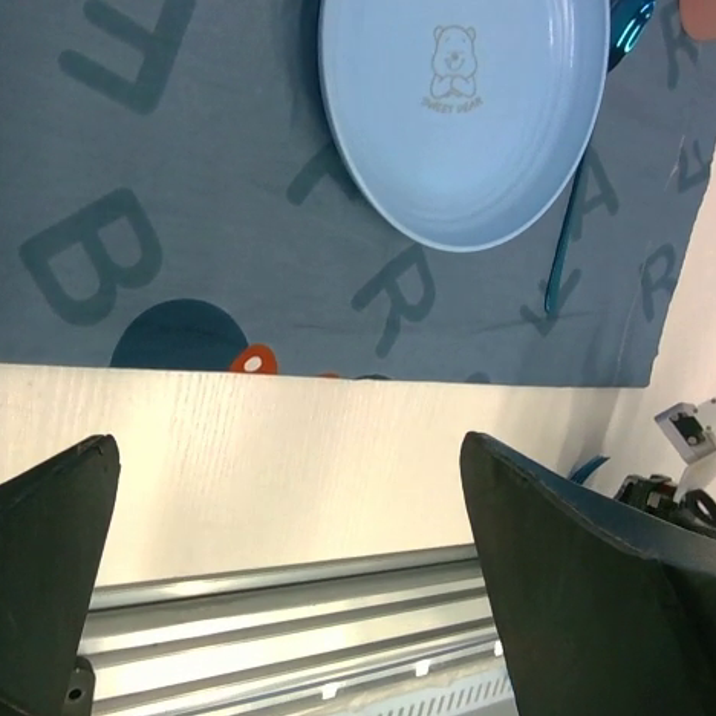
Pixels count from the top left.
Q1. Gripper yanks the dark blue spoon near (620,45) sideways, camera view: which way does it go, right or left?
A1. left

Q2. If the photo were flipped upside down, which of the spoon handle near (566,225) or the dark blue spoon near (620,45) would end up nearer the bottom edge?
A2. the dark blue spoon

